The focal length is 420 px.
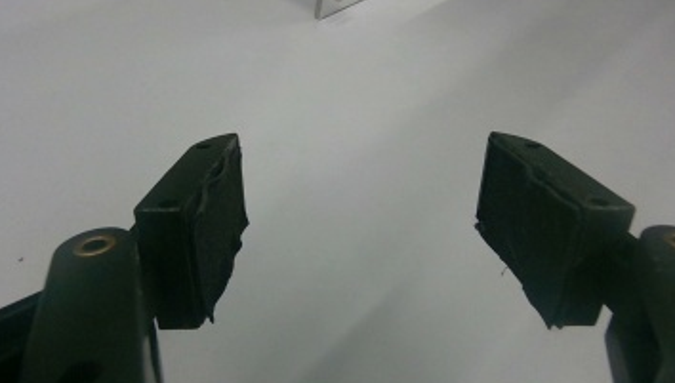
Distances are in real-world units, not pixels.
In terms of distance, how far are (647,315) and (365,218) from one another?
0.397 ft

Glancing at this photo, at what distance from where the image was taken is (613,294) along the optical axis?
0.07 metres

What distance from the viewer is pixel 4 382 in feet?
0.21

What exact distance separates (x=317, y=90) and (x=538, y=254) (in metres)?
0.17

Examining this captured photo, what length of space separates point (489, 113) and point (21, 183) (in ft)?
0.75

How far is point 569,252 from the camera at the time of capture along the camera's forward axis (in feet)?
0.25

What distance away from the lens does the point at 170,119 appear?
209 millimetres

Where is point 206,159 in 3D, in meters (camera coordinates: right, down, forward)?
(-0.029, -0.007, 0.090)

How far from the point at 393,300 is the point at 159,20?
228mm

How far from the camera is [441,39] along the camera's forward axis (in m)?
0.27

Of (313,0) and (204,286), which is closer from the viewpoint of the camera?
(204,286)

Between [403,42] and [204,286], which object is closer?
[204,286]

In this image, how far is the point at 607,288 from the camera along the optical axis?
7.7 centimetres

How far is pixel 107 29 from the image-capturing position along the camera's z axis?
25.2 cm

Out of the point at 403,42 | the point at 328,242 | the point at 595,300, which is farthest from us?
the point at 403,42

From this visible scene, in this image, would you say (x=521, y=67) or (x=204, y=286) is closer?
(x=204, y=286)

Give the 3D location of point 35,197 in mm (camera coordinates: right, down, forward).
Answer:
(-130, 2, 176)

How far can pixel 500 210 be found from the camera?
0.322 ft

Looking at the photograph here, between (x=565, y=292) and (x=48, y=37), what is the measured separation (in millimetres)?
296

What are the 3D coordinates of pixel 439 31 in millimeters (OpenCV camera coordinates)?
(67, -106, 270)

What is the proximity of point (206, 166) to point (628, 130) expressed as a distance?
0.23 meters

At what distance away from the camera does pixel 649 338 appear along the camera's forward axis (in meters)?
0.06

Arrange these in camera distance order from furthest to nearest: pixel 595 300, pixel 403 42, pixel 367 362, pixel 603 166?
pixel 403 42, pixel 603 166, pixel 367 362, pixel 595 300
